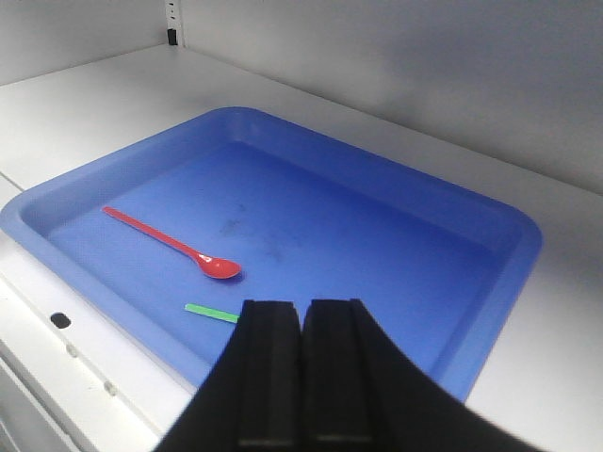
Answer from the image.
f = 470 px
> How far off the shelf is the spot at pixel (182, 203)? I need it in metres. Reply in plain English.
It's 0.000m up.
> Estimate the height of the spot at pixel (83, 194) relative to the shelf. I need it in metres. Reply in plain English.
Its height is 0.017m.
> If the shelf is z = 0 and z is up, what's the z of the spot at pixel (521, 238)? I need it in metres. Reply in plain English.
It's 0.032m up.
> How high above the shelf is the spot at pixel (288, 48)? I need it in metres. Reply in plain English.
It's 0.047m up.
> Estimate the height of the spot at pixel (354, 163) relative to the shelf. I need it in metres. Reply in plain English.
Its height is 0.025m.
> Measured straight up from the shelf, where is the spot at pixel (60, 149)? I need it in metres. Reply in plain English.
Its height is 0.000m.
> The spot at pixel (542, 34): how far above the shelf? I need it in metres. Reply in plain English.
Its height is 0.127m.
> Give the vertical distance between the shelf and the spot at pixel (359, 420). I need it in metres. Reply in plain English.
It's 0.160m up.
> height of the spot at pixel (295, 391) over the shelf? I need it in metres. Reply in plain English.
Its height is 0.158m.
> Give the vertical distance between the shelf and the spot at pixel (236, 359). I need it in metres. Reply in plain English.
It's 0.155m up.
